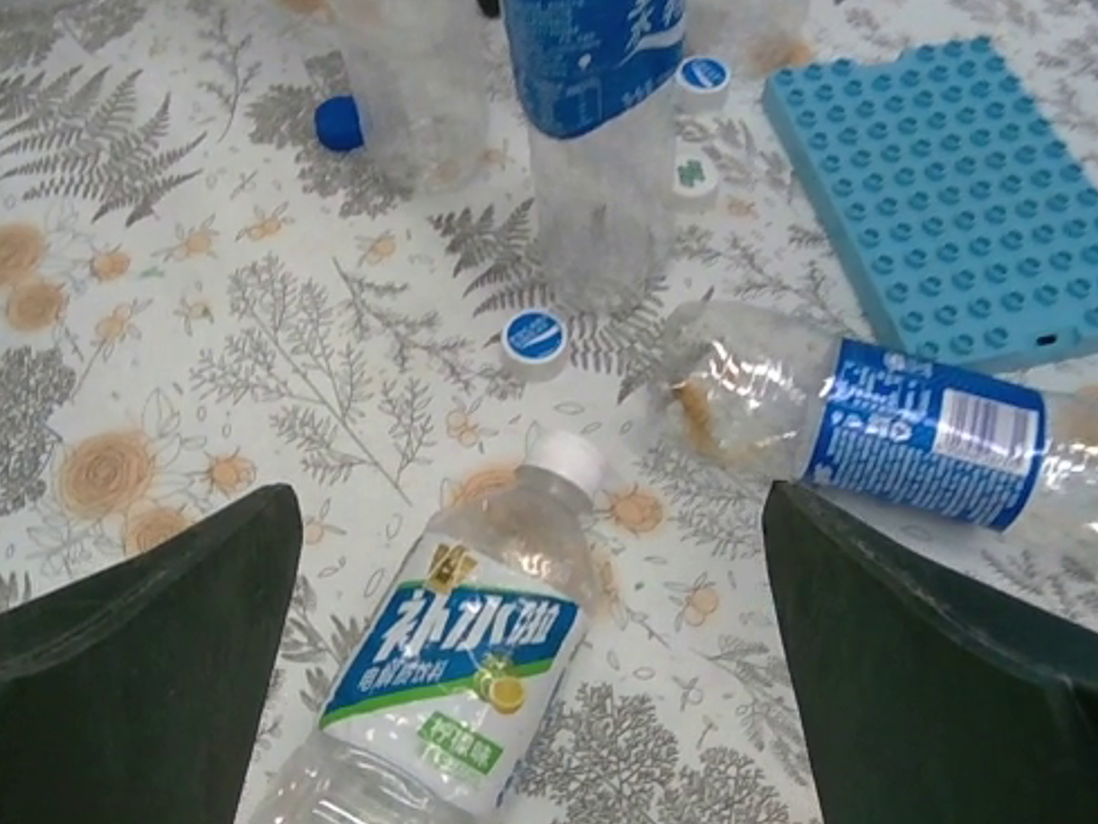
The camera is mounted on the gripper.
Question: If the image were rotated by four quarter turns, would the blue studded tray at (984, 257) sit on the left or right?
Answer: Right

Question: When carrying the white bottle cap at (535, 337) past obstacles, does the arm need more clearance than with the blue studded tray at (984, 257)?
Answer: No

